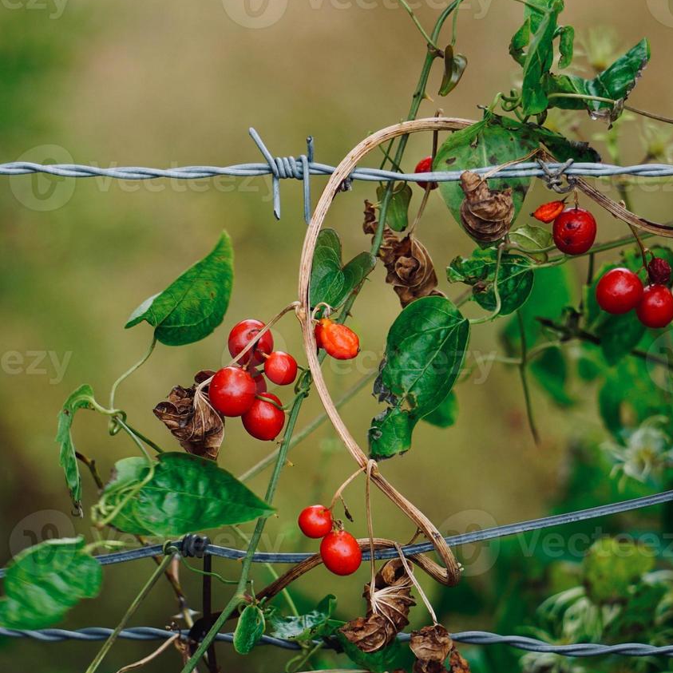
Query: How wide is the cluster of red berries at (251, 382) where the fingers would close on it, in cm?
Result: 3 cm.
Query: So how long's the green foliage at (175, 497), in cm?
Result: 5 cm.
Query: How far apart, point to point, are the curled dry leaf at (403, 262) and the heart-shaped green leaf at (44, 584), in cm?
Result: 17 cm.
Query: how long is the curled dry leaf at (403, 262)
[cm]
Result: 4 cm.
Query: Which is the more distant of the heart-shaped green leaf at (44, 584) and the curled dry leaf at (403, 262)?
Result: The curled dry leaf.
